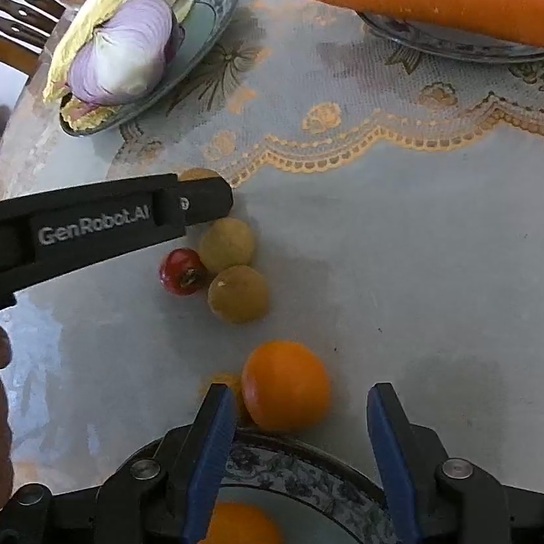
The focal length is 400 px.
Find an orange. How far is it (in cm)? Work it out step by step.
Location: (285, 378)
Edge pixels: (286, 341), (286, 431)
Apparent size = 431 - 341 = 90 px
True size ~ 3.2 cm
Depth = focal length * true size / apparent size = 400 * 3.2 / 90 = 14.2 cm
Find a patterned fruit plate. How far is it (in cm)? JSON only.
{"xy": [332, 518], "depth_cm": 13.2}
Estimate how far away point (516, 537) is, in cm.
6.4
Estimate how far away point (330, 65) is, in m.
0.20
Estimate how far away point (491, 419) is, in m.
0.13
